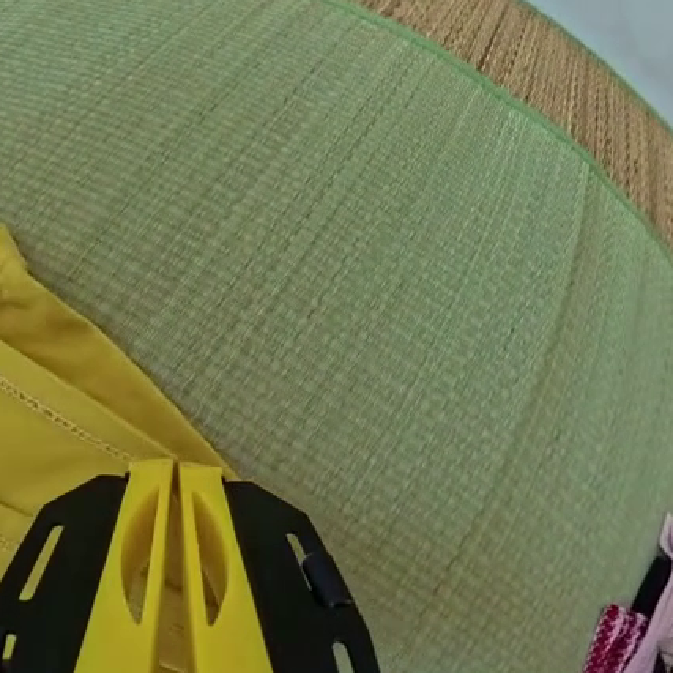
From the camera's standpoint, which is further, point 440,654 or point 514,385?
point 514,385

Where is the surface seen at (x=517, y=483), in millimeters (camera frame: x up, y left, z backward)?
(-87, -125, -282)

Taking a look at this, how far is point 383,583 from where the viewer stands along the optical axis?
9.23 inches

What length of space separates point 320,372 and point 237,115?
0.20 m

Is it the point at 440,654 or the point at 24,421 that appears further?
the point at 440,654

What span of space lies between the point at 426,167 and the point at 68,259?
0.27 metres

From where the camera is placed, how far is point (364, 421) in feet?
0.86

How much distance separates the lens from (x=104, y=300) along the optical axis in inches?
9.57

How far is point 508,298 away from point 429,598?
0.21 metres

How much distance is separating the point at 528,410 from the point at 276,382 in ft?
0.57

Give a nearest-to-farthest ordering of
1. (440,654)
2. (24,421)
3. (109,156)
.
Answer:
(24,421)
(440,654)
(109,156)

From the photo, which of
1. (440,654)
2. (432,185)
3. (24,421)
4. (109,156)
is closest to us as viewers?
(24,421)

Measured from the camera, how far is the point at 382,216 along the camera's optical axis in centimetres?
31.7

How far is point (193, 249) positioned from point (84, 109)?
154 mm

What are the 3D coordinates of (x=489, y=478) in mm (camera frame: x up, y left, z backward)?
(-82, -101, -275)

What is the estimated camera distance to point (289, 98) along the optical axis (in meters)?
0.34

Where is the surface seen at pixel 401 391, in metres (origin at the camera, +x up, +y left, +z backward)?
(-0.032, -0.040, -0.276)

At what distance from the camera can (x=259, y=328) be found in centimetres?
26.4

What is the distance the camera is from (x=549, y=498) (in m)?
0.29

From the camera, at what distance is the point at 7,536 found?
166 mm

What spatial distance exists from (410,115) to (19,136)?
0.30 m

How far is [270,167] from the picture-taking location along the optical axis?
12.07 inches
